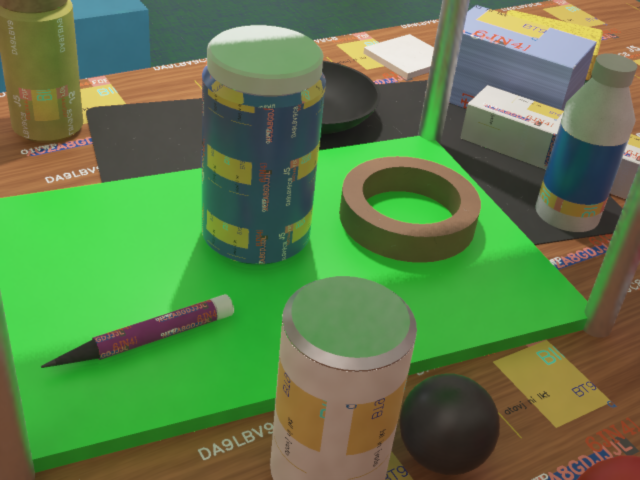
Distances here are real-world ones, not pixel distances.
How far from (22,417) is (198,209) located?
0.25 meters

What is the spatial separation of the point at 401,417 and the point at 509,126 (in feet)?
1.20

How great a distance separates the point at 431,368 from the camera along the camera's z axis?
558 mm

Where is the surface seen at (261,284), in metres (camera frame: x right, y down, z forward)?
(-0.041, 0.031, 0.592)

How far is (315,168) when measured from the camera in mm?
586

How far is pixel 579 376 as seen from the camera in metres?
0.57

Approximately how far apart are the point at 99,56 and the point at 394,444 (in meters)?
1.57

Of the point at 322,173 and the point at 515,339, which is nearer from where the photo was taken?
the point at 515,339

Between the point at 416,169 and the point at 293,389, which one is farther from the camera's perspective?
the point at 416,169

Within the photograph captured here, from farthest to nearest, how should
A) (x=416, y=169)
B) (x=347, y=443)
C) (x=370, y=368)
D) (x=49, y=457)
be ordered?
(x=416, y=169)
(x=49, y=457)
(x=347, y=443)
(x=370, y=368)

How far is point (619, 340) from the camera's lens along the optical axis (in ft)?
1.97

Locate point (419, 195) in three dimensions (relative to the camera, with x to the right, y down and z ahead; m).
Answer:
(0.081, -0.036, 0.696)

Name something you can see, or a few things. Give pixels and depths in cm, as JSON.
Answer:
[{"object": "bottle", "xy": [589, 147], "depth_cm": 64.8}]

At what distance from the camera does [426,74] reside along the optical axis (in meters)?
0.90

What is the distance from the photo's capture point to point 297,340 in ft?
1.32

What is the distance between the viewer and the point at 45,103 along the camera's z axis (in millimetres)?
703

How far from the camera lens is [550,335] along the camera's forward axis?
1.935 ft

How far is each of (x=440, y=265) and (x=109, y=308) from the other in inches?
9.35
